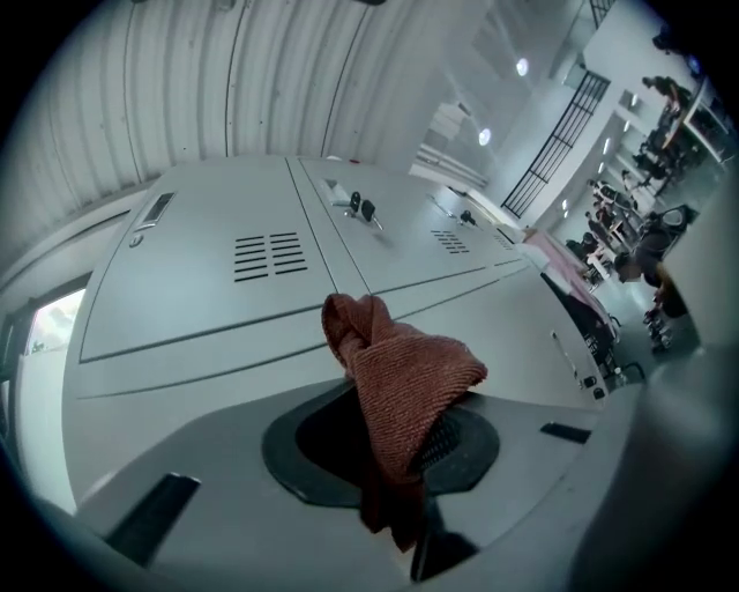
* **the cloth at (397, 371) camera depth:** 6.9 centimeters
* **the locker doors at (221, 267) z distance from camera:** 12.8 centimeters
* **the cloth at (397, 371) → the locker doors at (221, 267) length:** 16.9 centimeters
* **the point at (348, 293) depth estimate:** 15.8 centimeters
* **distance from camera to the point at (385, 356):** 7.3 centimeters
